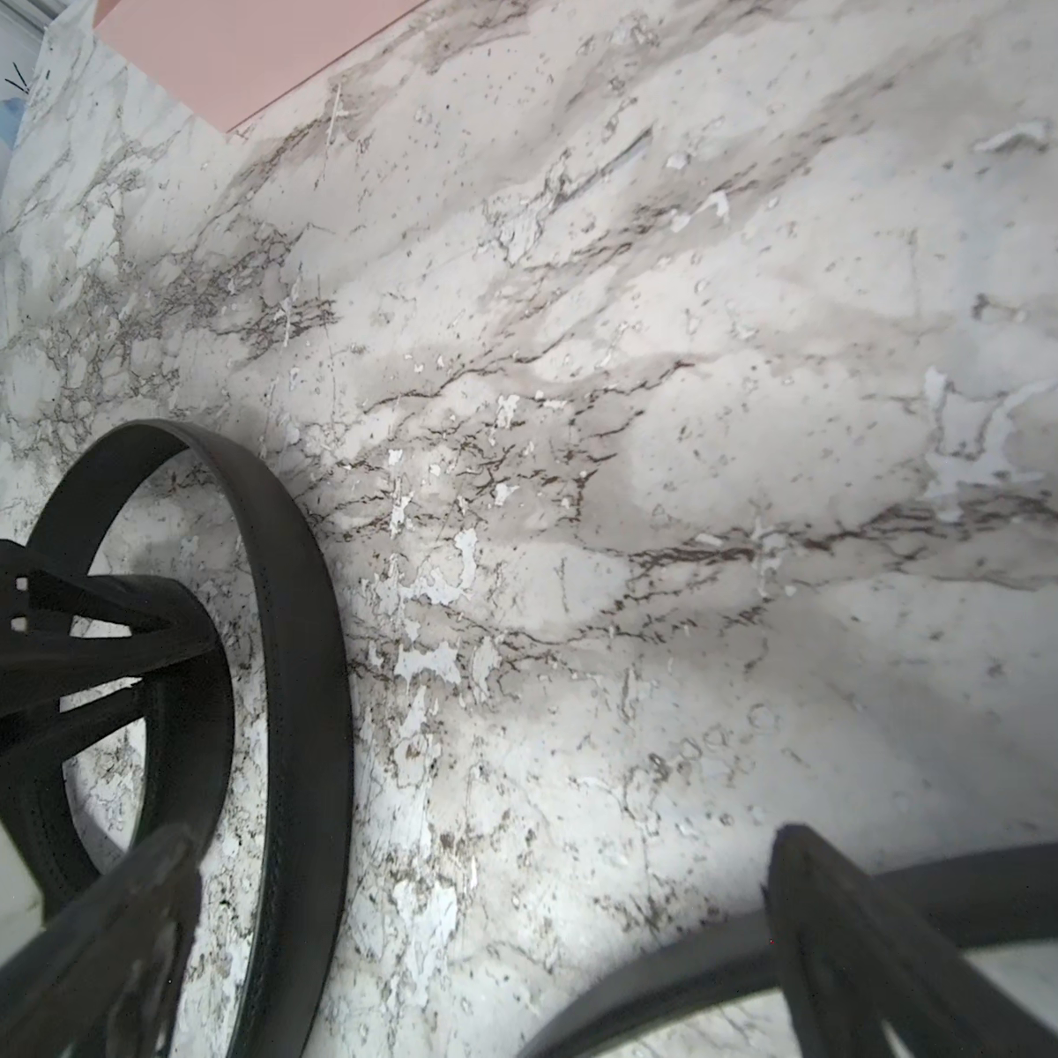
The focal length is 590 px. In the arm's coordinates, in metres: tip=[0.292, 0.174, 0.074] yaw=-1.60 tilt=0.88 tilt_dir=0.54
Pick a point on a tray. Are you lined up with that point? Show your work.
Tray: pixel (239, 47)
Going straight down, the gripper lands at: (622, 796)
Gap right in the image: about -0.154 m
Gap up in the image: about 0.294 m
Image right, in the arm's axes = (cos(yaw), sin(yaw)) = (cos(-1.60), sin(-1.60)) = (-0.029, -1.000)
Image up, in the arm's axes = (-sin(yaw), cos(yaw)) = (1.000, -0.029)
Move = gap right * image right + gap up * image up = -0.154 * (-0.029, -1.000) + 0.294 * (1.000, -0.029) = (0.298, 0.145) m
Goal = tip + move = (0.292, 0.174) + (0.298, 0.145) = (0.590, 0.319) m
Length of the move = sqrt(0.298^2 + 0.145^2) = 0.331 m
Lined up (within 0.02 m)? 0.331 >= 0.02, so no
